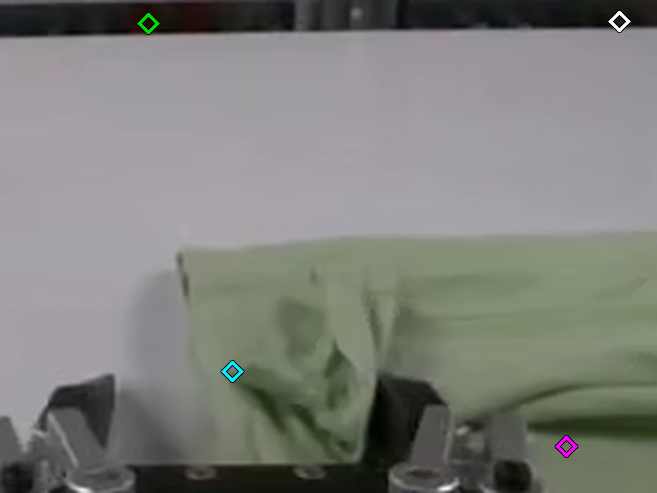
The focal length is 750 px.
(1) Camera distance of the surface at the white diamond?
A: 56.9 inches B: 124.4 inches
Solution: A
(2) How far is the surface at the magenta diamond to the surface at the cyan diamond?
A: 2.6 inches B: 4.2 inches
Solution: B
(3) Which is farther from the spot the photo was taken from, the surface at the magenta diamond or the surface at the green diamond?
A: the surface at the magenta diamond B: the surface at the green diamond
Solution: B
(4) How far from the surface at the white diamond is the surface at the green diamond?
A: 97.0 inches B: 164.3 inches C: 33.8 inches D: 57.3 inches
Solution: C
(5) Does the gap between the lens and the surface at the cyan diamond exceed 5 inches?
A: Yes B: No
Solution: A
